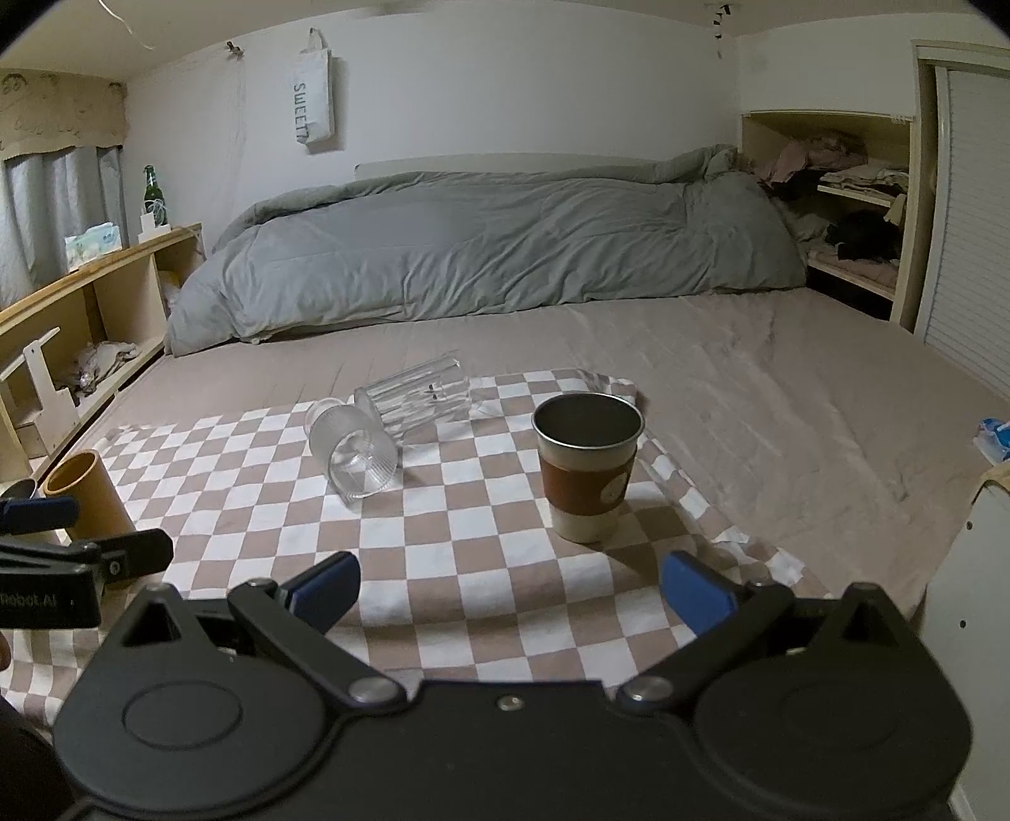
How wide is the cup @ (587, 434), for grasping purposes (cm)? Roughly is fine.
7 cm
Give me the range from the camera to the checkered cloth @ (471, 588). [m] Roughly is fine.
0.34 m
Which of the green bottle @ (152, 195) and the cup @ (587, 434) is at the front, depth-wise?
the cup
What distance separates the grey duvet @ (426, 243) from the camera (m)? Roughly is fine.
1.10 m
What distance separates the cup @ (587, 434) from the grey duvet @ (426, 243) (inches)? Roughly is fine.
37 in
